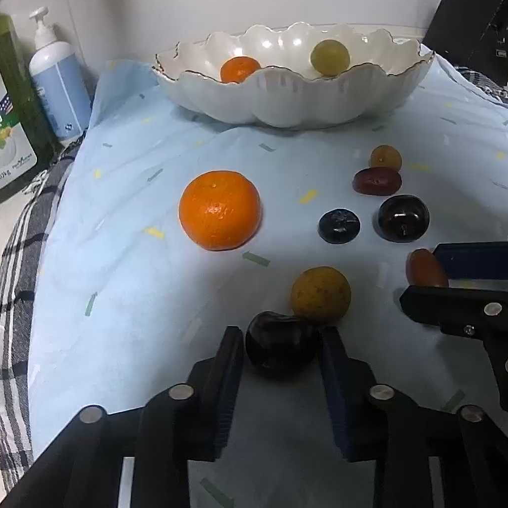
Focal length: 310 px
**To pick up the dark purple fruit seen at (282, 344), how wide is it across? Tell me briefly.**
I'd estimate 2.7 centimeters.

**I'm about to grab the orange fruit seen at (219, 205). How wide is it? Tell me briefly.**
Maybe 4.3 centimeters.

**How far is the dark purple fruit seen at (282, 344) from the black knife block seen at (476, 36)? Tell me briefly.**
Approximately 56.0 centimeters.

